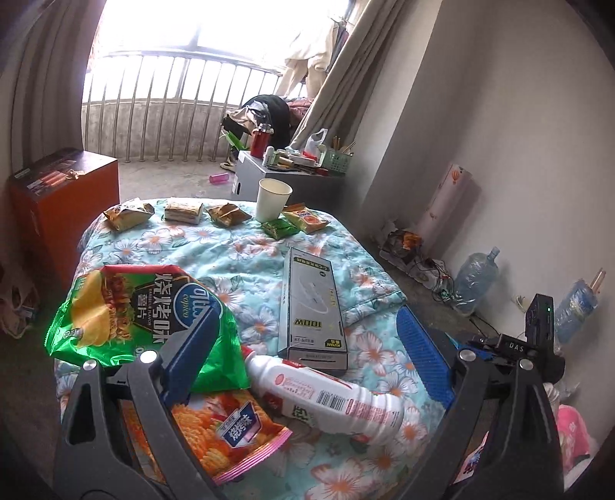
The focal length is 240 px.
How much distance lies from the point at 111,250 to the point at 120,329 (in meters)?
0.18

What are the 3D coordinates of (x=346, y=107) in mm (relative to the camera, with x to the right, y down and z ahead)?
(251, -909, 1364)

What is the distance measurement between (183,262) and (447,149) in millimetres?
1889

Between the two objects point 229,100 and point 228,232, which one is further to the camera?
point 229,100

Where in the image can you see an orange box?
[62, 192]

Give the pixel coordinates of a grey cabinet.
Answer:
[288, 177]

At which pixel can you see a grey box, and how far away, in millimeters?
(311, 307), 324 millimeters

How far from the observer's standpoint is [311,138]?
4.462 feet

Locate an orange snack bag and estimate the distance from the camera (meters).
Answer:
[231, 431], 0.154 meters

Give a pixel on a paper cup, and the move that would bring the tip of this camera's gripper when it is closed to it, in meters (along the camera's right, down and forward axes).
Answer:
(271, 200), offset (-0.077, -0.126, 0.345)

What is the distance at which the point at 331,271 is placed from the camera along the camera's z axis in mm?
409

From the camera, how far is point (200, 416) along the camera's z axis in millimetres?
154

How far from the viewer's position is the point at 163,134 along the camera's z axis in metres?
1.70

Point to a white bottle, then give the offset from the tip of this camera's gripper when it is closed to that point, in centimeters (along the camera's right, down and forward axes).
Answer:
(327, 396), offset (1.8, 11.5, 6.7)

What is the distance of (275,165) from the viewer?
3.860ft

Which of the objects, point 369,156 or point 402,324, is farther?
point 369,156

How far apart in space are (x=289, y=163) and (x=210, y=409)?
1219 mm

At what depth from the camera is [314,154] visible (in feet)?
4.50

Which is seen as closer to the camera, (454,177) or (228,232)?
(228,232)

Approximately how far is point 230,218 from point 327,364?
32.9 centimetres

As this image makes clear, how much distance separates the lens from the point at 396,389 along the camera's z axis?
0.906ft

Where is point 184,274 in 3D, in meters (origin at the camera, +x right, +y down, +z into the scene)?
(-0.146, 0.035, 0.249)

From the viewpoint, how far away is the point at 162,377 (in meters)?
0.06
